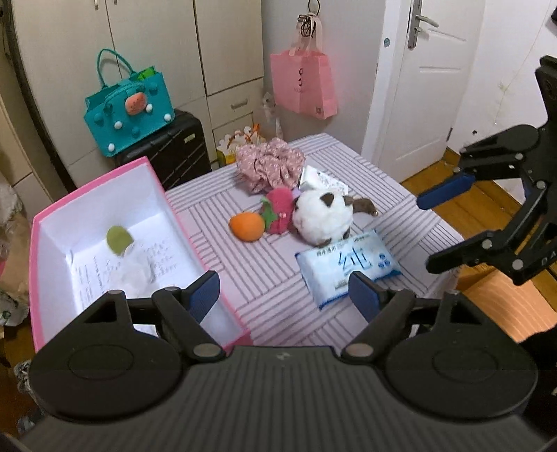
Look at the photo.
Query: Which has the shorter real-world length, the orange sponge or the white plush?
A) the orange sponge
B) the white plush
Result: A) the orange sponge
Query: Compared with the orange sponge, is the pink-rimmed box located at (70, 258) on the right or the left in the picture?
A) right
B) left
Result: B) left
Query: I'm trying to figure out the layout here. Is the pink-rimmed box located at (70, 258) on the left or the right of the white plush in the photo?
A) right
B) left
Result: B) left
